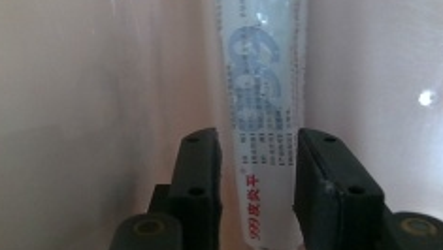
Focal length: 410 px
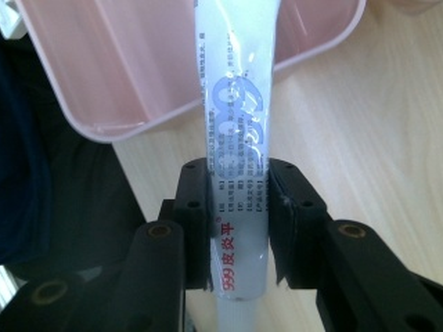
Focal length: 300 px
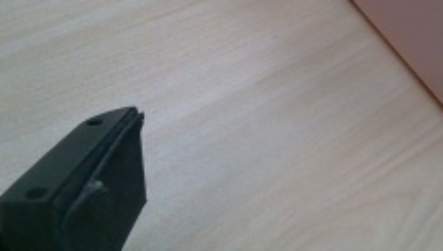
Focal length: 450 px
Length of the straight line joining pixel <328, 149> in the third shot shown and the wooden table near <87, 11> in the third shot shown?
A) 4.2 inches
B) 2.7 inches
A) 4.2 inches
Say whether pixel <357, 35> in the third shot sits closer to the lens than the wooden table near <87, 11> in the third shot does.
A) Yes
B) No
B) No
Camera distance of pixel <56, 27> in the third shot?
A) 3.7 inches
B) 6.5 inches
B) 6.5 inches
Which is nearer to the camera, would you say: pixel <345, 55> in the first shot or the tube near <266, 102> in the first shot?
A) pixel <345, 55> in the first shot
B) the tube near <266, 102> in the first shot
B) the tube near <266, 102> in the first shot
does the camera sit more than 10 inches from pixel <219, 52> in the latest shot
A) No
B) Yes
A) No
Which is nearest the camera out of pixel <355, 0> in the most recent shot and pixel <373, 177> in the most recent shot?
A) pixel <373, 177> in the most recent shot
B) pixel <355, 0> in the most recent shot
A) pixel <373, 177> in the most recent shot
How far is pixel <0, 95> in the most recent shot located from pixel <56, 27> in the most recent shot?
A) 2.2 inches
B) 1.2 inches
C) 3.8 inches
B) 1.2 inches
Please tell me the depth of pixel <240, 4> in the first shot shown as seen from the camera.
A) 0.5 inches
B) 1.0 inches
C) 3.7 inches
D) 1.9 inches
C) 3.7 inches
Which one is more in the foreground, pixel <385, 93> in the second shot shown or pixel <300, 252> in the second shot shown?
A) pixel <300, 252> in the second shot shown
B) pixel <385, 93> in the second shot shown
A) pixel <300, 252> in the second shot shown
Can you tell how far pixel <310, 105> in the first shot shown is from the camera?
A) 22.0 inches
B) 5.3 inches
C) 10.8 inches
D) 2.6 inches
B) 5.3 inches
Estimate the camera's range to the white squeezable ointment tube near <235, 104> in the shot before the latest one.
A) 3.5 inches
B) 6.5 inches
A) 3.5 inches
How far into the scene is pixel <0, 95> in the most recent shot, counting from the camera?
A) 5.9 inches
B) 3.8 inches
A) 5.9 inches
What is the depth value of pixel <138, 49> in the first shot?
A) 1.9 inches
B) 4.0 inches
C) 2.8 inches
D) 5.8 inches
D) 5.8 inches
